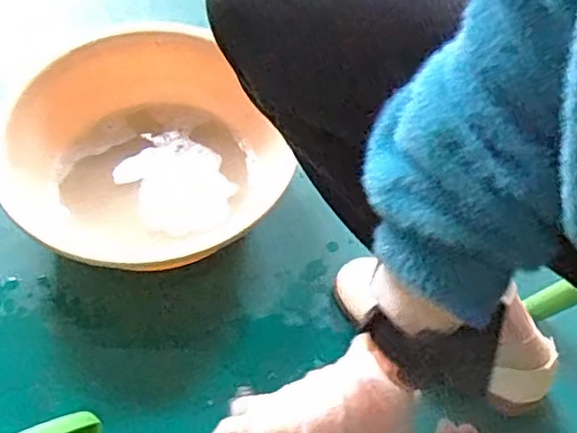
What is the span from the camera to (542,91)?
0.33 meters

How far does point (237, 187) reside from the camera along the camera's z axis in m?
0.85

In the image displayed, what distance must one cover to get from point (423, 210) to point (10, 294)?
0.56 meters

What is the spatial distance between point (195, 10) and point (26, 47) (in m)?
0.27

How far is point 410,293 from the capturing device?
0.39 m

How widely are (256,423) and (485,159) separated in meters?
0.24

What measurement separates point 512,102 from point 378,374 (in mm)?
178

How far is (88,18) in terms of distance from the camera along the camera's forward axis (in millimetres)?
1056

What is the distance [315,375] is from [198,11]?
0.76m

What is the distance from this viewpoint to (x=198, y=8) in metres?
1.08

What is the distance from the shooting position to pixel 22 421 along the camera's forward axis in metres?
0.68

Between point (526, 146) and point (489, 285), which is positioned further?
point (489, 285)

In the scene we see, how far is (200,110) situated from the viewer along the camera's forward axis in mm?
916

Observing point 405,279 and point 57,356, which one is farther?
point 57,356

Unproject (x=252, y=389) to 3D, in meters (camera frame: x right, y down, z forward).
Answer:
(-0.041, 0.193, 0.741)

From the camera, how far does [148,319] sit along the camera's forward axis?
769 millimetres

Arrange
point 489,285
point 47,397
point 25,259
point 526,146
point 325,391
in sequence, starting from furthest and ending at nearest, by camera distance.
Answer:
point 25,259, point 47,397, point 325,391, point 489,285, point 526,146

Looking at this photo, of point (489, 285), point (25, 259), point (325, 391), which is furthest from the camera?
point (25, 259)

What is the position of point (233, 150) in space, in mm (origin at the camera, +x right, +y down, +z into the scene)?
(-74, -87, 883)

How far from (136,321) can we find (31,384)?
0.429ft

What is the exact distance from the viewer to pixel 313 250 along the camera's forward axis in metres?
0.83

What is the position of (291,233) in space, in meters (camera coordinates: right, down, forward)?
(0.003, 0.021, 0.829)

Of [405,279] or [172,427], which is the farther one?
[172,427]
